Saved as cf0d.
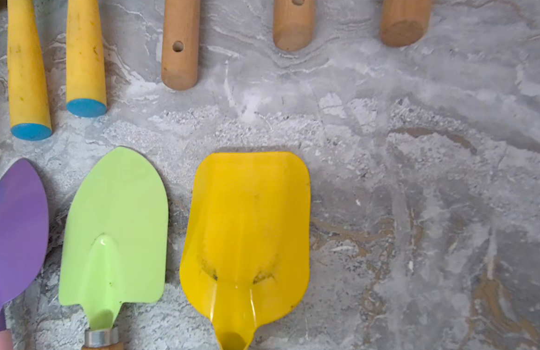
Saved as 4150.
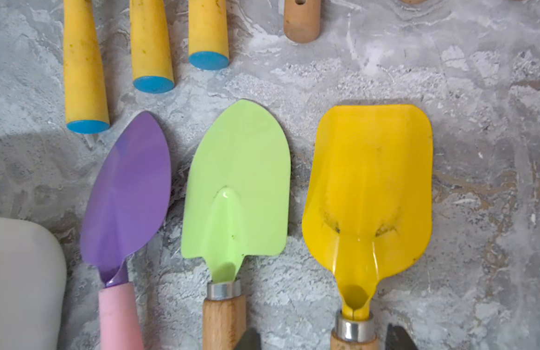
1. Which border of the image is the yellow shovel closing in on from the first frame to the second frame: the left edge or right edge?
right edge
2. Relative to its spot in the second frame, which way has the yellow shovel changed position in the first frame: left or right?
left
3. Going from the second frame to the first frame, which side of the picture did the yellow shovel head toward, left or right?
left
